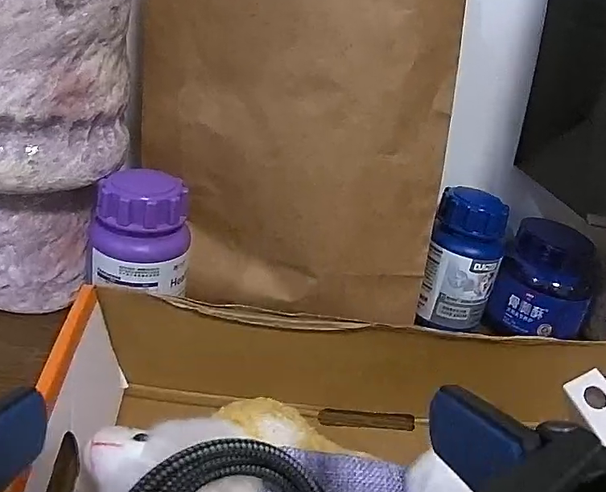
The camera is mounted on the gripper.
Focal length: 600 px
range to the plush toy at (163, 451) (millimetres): 175
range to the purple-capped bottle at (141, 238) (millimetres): 331
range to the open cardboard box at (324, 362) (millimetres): 318
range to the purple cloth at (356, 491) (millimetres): 208
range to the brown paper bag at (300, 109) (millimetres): 353
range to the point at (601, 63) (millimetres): 334
